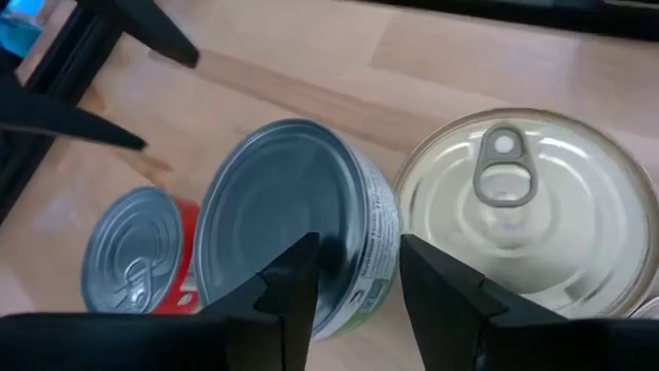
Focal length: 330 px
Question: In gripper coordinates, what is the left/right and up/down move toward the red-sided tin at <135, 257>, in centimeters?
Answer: 13.1 centimeters left, then 5.4 centimeters down

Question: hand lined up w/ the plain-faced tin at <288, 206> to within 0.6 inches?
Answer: no

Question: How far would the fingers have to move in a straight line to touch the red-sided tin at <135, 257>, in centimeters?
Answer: about 16.3 centimeters

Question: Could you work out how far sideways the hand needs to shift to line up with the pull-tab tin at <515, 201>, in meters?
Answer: 0.056 meters right

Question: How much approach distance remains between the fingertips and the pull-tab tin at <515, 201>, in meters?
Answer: about 0.014 meters

